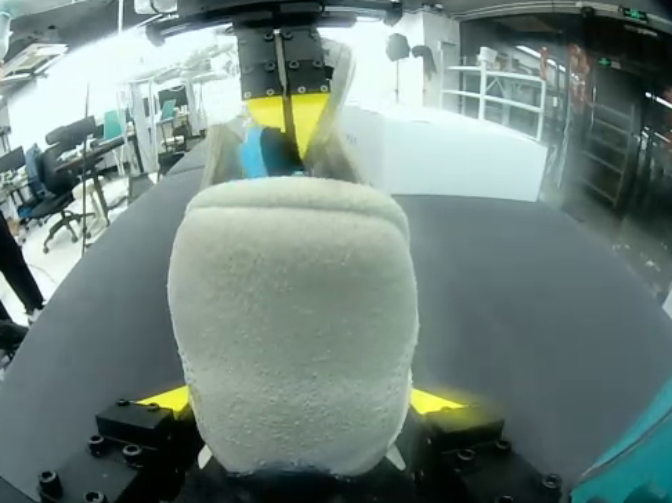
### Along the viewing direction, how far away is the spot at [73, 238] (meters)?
approx. 1.856 m

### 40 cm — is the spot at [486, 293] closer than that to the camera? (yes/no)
yes

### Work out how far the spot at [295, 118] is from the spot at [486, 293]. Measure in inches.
approx. 7.2 in

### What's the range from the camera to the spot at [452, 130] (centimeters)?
approx. 33.1 cm

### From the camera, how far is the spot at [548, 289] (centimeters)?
approx. 21.0 cm

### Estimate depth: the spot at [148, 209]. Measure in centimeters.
approx. 35.3 cm

